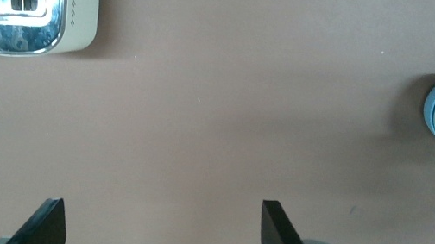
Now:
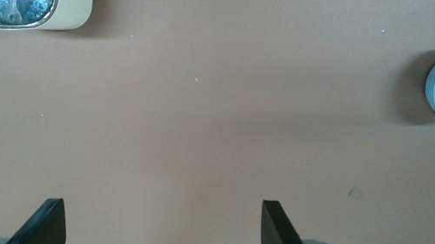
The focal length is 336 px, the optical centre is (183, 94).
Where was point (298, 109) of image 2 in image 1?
[299, 129]
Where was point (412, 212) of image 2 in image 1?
[412, 231]
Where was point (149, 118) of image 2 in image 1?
[152, 137]
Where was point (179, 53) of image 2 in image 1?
[182, 74]
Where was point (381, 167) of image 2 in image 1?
[382, 186]
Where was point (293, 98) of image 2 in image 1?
[295, 118]
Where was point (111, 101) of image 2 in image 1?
[115, 120]
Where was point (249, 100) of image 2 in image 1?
[250, 120]
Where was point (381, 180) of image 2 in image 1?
[382, 199]
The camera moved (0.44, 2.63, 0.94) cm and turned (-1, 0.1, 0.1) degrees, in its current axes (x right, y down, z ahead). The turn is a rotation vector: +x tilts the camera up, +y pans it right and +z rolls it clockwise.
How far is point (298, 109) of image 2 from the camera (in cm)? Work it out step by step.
In image 1: (299, 129)
Lens distortion: small
With the camera's turn undone = (299, 129) rotated by (1, -0.1, -0.1) degrees = (298, 123)
Disparity in y = 123 - 109 = 14 px
Pixels from centre = 123 - 94 = 29 px
Depth = (focal length * move down - pixels from centre * move ahead) / disparity = (336 * 2.63 - 29 * 0.94) / 14 = (883.68 - 27.26) / 14 = 856.42 / 14 = 61.2 cm
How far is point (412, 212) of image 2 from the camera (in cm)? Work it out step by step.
In image 1: (412, 231)
Lens distortion: small
With the camera's turn undone = (412, 231) rotated by (1, -0.1, -0.1) degrees = (410, 224)
Disparity in y = 224 - 212 = 12 px
Pixels from centre = 224 - 94 = 130 px
Depth = (focal length * move down - pixels from centre * move ahead) / disparity = (336 * 2.63 - 130 * 0.94) / 12 = (883.68 - 122.2) / 12 = 761.48 / 12 = 63.5 cm
